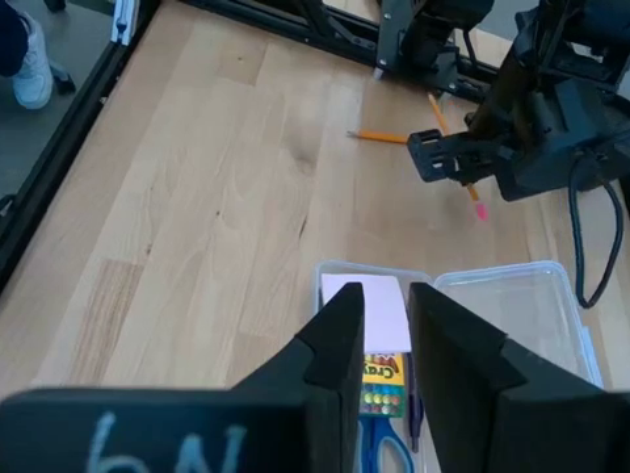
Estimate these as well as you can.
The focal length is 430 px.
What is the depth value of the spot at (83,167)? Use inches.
16.9 inches
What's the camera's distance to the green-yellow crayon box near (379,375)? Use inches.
14.3 inches
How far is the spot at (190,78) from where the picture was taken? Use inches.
20.2 inches
